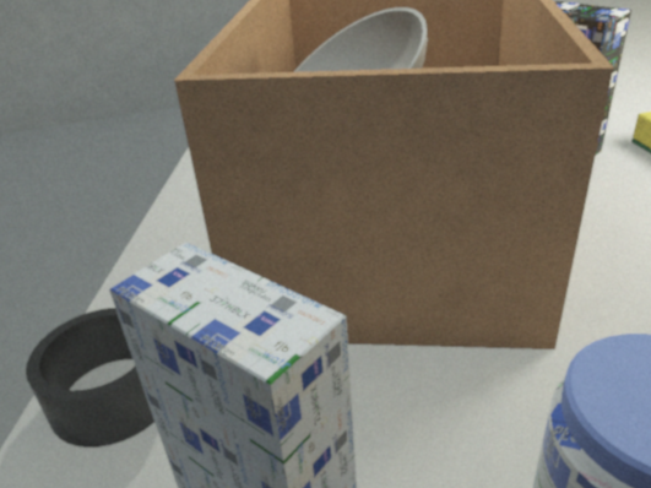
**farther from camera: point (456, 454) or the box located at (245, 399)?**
point (456, 454)

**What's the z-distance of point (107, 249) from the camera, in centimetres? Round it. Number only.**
216

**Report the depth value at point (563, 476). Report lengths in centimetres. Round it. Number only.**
25

